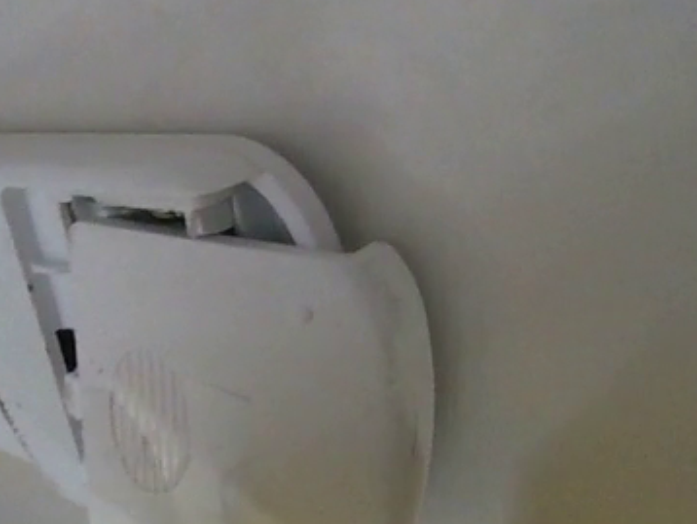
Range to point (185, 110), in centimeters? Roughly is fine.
10 centimeters
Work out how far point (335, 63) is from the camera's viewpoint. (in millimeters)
84 millimeters
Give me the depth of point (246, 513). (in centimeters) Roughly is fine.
9 centimeters
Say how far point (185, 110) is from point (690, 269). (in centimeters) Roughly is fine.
6 centimeters
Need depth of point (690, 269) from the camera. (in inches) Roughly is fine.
3 inches
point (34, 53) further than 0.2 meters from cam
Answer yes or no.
no
